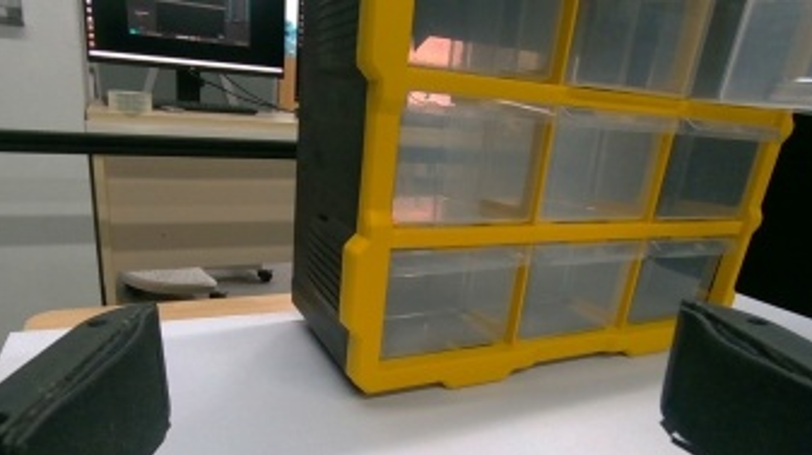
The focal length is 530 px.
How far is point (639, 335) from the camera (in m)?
0.46
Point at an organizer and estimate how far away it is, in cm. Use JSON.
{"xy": [528, 203], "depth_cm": 36.5}
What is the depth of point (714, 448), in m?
0.08
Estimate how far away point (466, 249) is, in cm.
35.5
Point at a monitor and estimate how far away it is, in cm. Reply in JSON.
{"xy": [191, 37], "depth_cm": 158.9}
